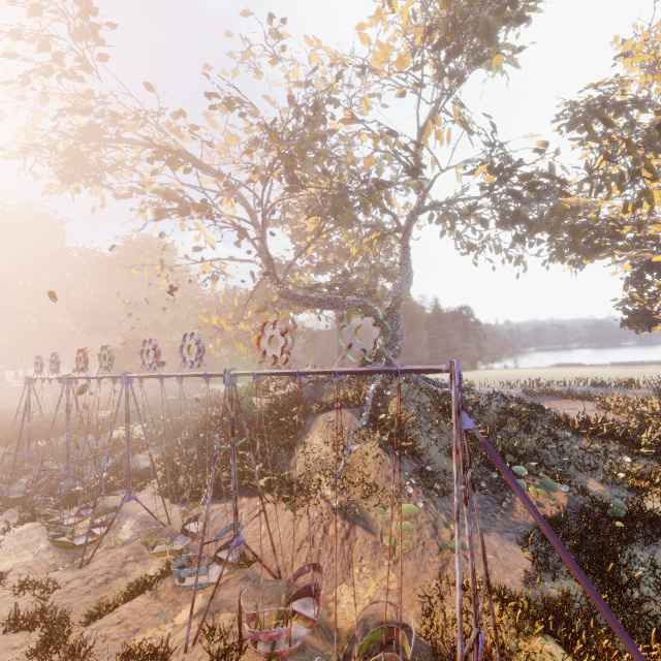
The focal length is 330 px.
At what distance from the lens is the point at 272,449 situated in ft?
56.5

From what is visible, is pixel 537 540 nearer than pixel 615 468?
Yes

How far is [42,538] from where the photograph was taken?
43.6ft

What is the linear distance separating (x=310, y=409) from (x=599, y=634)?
14281 mm

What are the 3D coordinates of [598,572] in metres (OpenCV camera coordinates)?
(7.52, 6.80, 9.27)

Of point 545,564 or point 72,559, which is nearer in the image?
point 545,564

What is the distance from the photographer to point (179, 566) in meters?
9.67

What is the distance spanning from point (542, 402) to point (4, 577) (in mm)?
38775

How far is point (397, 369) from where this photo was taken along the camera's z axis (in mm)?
6203

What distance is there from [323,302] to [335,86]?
49.0ft

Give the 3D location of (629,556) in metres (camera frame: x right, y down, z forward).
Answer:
(8.70, 6.57, 9.62)

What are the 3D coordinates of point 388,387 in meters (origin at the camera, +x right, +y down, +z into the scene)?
(3.45, 3.39, 19.56)

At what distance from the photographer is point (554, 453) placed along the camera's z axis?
1532cm

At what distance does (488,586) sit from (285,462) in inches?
454

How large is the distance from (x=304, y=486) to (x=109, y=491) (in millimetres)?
10599

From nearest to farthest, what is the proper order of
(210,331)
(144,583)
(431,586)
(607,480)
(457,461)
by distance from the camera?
(457,461) → (431,586) → (144,583) → (607,480) → (210,331)

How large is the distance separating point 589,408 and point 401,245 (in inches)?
905

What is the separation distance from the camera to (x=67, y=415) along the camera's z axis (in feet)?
51.6

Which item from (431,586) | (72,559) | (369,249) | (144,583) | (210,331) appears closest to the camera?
(431,586)

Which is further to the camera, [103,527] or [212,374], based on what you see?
[103,527]

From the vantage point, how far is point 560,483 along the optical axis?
13312mm

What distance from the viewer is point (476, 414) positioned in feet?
57.7

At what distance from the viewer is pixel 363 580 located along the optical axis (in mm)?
10188
